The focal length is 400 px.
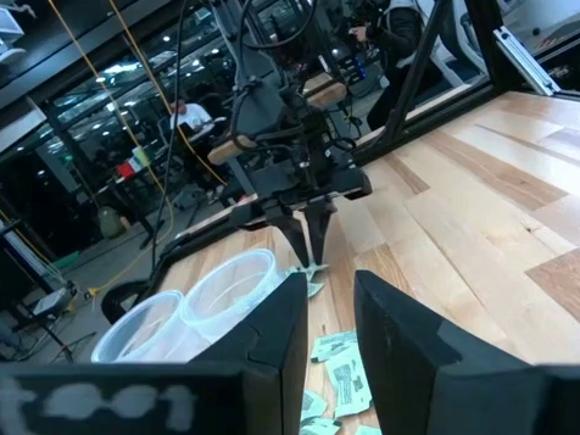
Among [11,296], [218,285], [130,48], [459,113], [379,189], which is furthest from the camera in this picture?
[130,48]

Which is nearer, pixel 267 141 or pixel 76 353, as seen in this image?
pixel 267 141

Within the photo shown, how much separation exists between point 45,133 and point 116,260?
1473 millimetres

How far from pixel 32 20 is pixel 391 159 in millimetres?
4378

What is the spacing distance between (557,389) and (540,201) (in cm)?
41.7

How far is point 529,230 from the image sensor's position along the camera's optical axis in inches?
14.06

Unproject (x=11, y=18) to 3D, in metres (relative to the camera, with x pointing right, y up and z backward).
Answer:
(-2.526, 1.802, -3.609)

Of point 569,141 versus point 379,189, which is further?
point 379,189

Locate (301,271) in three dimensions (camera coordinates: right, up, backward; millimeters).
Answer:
(15, -69, -509)

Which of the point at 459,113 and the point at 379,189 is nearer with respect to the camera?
the point at 379,189

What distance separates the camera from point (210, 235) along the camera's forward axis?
0.797 metres

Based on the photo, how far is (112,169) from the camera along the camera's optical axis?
4.178 metres

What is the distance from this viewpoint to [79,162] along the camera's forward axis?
4.138m

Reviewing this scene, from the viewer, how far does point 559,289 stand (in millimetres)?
289

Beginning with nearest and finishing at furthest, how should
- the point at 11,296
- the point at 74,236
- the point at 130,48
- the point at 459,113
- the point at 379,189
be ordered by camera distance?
1. the point at 379,189
2. the point at 459,113
3. the point at 11,296
4. the point at 130,48
5. the point at 74,236

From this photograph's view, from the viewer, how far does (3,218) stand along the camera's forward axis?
3796 millimetres

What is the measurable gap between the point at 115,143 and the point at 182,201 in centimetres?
103.3

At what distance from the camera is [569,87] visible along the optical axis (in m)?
0.695

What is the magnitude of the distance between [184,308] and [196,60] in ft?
12.510

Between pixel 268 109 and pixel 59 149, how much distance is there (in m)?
4.380

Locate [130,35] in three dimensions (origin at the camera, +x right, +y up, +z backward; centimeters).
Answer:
(-155.4, 177.6, -387.9)

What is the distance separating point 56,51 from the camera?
12.670ft

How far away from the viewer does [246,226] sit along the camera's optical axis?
53.1cm
